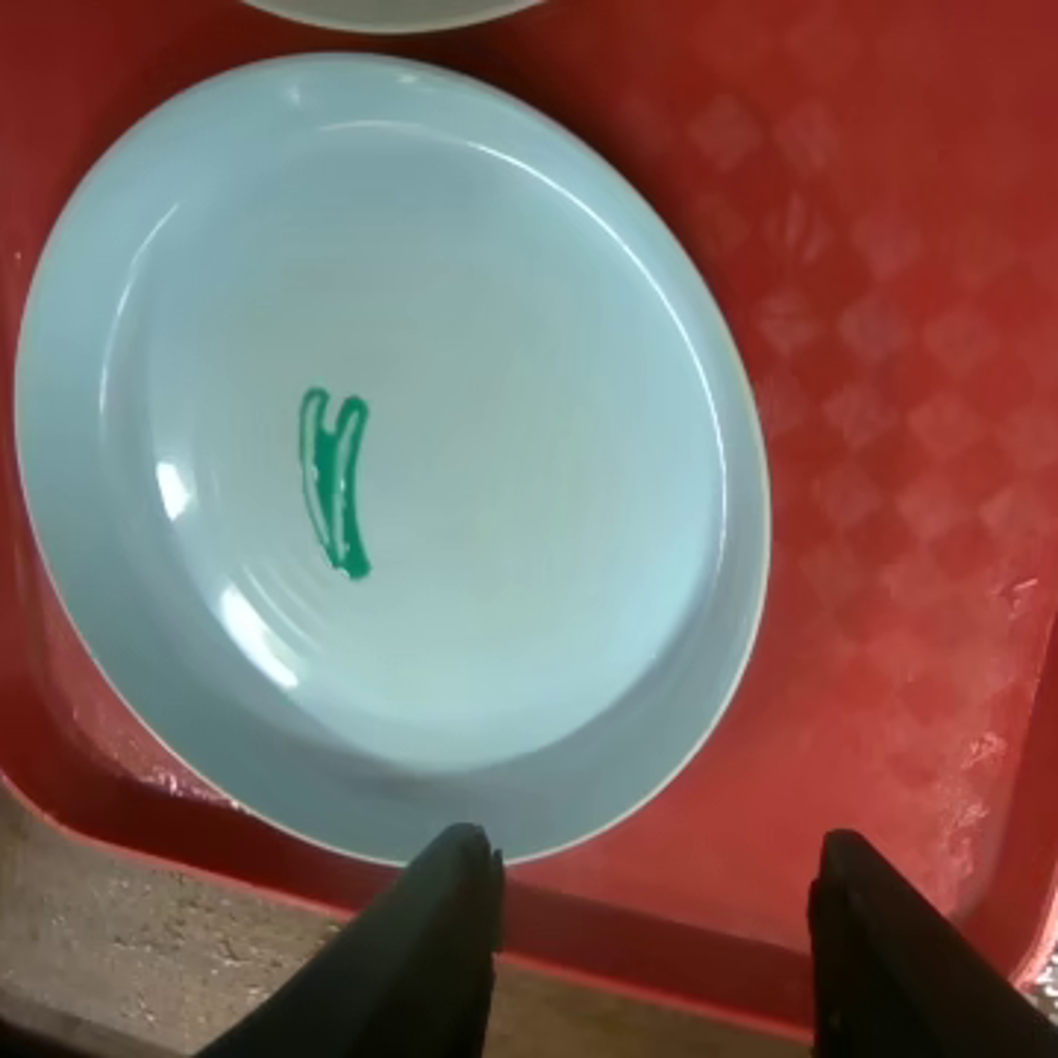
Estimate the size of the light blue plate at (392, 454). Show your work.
Physical span ≈ 19.0 cm
Edge pixels: (392, 60), (392, 859)
Span in pixels = 859 - 60 = 799 px
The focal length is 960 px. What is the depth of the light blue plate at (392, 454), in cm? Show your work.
Distance from the camera = focal length * physical span / span in pixels = 960 * 19.0 / 799 = 22.8 cm
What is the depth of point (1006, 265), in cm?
19.0
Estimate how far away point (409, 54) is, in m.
0.21
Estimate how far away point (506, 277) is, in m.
0.21
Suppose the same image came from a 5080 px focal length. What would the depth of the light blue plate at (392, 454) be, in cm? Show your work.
Distance from the camera = focal length * physical span / span in pixels = 5080 * 19.0 / 799 = 120.8 cm
